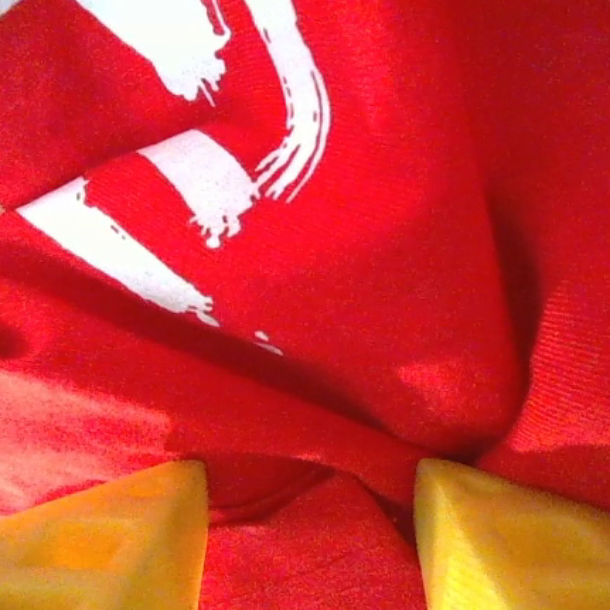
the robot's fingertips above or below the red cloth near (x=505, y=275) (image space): below
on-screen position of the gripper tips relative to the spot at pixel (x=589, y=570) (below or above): above
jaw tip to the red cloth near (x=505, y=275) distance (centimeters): 5
